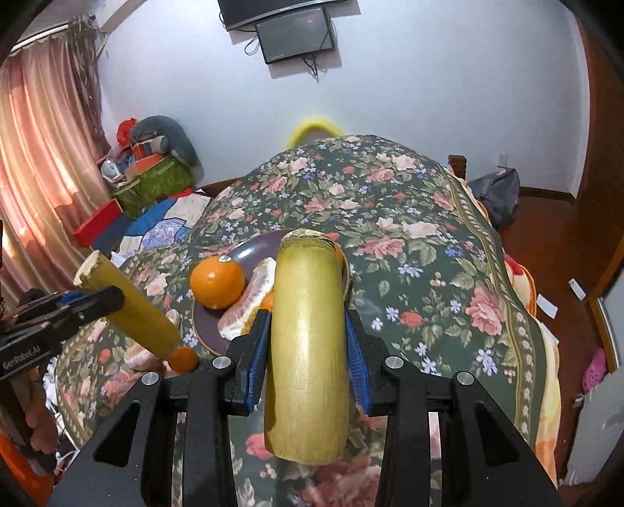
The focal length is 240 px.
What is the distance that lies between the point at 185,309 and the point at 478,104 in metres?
1.64

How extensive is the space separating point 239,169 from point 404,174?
1.36m

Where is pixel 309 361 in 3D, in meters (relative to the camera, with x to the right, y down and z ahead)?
(0.002, 0.040, 0.089)

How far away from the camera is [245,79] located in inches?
43.94

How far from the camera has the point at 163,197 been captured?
3.655 feet

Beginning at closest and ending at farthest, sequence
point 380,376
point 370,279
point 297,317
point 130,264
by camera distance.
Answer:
point 380,376 → point 297,317 → point 370,279 → point 130,264

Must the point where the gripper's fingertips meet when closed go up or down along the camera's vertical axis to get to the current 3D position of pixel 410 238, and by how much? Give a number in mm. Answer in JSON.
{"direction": "up", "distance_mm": 64}

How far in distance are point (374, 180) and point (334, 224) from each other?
7.81 inches

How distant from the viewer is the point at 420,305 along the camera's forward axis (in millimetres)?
226

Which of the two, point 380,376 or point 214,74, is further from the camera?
point 214,74

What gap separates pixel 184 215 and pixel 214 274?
82.6 centimetres

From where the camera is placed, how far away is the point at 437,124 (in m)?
1.10

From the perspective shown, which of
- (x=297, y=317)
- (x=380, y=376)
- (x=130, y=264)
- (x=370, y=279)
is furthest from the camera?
(x=130, y=264)

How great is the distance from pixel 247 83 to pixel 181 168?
0.77 m

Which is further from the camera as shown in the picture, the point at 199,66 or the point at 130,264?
the point at 199,66

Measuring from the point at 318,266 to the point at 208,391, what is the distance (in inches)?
2.92

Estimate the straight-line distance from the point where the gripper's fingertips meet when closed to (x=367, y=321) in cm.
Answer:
11.3

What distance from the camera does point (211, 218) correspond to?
55.9cm

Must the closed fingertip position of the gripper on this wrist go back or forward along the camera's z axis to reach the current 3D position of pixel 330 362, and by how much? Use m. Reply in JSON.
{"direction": "back", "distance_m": 0.039}

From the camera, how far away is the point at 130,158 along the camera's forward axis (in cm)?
127.9

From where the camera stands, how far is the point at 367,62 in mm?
944

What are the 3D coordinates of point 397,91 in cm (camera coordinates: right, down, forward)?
(51.1, -92.4, 102.3)

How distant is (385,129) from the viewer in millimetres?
1206

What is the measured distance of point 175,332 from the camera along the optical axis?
7.44 inches

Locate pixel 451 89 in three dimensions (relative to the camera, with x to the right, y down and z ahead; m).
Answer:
(0.825, -0.951, 0.914)

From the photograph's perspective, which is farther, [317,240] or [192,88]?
[192,88]

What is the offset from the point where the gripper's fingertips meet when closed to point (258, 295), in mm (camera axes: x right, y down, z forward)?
(-50, 2, 118)
